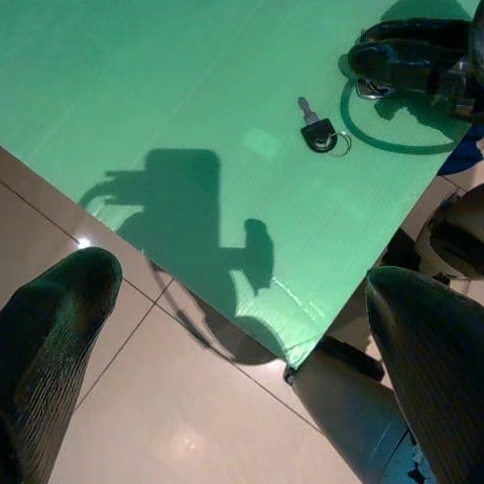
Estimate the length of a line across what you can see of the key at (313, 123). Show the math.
True span ~ 4.1 cm
Edges: (300, 97), (327, 151)
Apparent span = sqrt((327 - 300)**2 + (151 - 97)**2) = 60 px
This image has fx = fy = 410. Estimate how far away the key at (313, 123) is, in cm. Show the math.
Distance from the camera = focal length * true span / apparent span = 410 * 4.1 / 60 = 28.0 cm
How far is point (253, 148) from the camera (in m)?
0.261
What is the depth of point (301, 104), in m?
0.262
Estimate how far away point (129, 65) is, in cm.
27.3
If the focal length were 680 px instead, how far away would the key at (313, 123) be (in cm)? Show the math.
Distance from the camera = focal length * true span / apparent span = 680 * 4.1 / 60 = 46.5 cm
